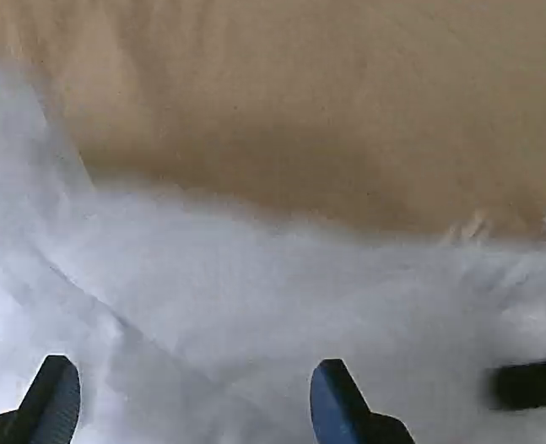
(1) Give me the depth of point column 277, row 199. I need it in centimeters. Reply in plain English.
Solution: That's 32.1 cm.
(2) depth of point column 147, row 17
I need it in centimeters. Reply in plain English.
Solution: 35.1 cm, roughly.
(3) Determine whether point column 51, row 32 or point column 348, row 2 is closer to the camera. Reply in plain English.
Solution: point column 51, row 32
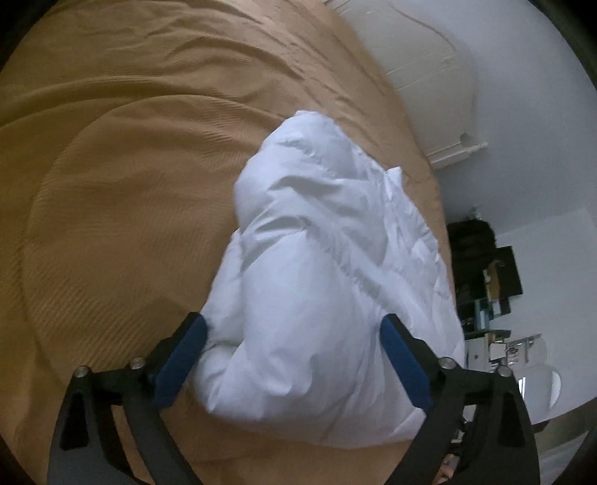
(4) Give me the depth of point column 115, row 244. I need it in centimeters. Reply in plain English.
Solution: That's 9.1 cm.
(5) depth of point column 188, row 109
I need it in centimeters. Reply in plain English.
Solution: 13.5 cm, roughly.
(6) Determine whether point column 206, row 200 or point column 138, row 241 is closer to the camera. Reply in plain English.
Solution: point column 138, row 241
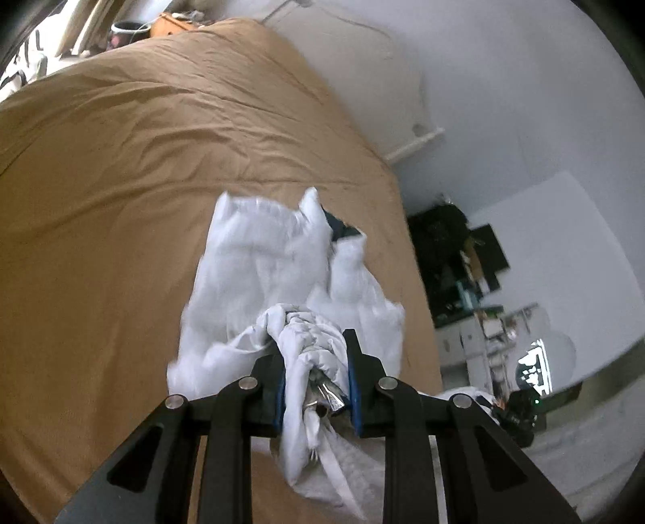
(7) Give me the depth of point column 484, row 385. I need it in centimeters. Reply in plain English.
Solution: That's 124.6 cm.
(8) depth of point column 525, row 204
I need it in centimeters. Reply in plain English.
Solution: 180.8 cm, roughly.
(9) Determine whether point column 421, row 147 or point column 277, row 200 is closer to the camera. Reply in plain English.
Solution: point column 277, row 200
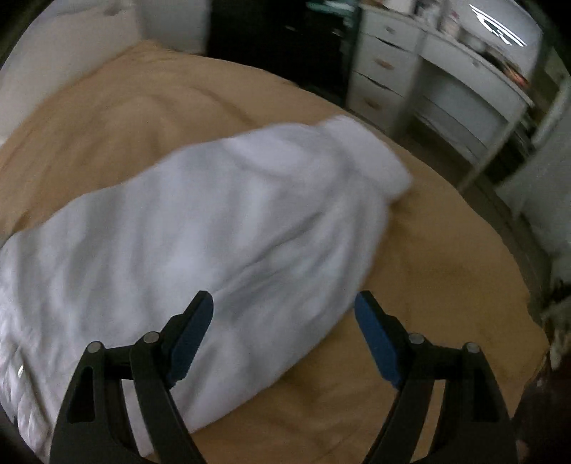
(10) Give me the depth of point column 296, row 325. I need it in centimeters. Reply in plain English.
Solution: That's 12.7 cm.
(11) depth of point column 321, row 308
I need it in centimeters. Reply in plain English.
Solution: 13.2 cm, roughly.
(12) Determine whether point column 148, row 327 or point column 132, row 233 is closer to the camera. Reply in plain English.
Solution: point column 148, row 327
